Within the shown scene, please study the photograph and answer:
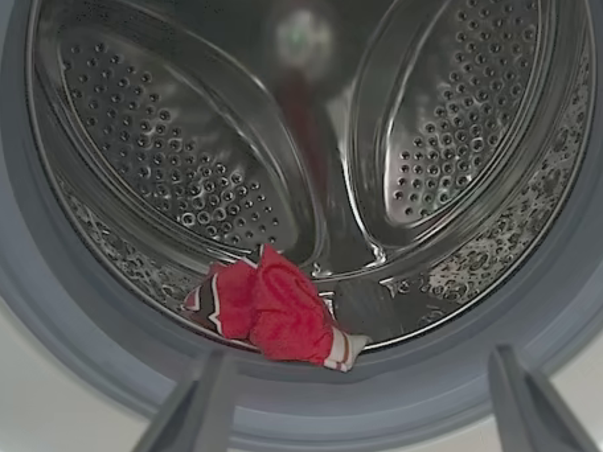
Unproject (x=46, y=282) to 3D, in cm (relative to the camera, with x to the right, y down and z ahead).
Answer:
(-11.2, 2.6, 29.3)

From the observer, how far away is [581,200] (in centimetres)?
31.5

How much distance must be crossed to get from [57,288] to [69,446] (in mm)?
94

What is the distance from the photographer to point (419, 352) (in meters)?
0.36

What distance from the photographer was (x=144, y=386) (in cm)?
32.1

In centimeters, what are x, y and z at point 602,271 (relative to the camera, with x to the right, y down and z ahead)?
(14.4, 2.3, 30.0)

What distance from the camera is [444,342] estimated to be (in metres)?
0.36

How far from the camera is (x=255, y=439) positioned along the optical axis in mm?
342

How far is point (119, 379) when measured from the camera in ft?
1.04

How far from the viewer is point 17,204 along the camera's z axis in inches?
10.87

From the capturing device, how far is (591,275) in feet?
0.99

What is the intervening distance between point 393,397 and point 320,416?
0.133 ft

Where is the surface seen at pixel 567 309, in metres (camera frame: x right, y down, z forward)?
(0.132, 0.042, 0.311)

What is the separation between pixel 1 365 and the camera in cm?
31.2
